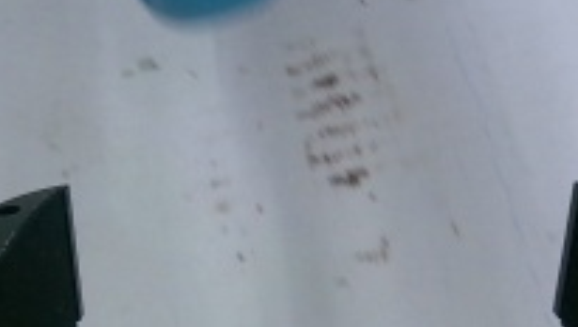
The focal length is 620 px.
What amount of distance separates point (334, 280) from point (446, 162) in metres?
0.070

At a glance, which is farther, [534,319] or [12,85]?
[12,85]

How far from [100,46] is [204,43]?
4.8 centimetres

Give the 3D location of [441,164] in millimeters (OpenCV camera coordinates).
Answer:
(64, 1, 262)

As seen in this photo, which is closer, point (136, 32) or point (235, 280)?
point (235, 280)

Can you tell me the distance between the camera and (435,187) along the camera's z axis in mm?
259

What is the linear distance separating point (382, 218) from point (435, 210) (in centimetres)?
2.2

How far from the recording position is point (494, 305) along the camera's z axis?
0.800 feet

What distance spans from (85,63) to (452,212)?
0.173 m

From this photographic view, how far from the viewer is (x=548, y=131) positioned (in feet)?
0.883

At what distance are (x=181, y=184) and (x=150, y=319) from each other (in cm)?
5.7

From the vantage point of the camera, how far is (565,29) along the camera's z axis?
11.28 inches

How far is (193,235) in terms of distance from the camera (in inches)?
9.82

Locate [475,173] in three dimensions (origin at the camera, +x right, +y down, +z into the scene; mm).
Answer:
(77, 4, 262)

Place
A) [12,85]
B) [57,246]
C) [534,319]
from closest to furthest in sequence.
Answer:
[57,246] → [534,319] → [12,85]

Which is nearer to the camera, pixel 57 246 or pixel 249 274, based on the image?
pixel 57 246

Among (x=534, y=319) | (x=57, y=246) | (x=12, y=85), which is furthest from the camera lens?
(x=12, y=85)

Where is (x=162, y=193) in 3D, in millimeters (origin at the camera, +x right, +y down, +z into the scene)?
(-54, 12, 255)

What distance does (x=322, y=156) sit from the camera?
0.262 meters

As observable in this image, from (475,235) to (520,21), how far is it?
10.5cm

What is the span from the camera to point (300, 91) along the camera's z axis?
0.892 feet

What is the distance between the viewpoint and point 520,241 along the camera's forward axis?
0.253m

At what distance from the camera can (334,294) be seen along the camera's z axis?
0.798 ft
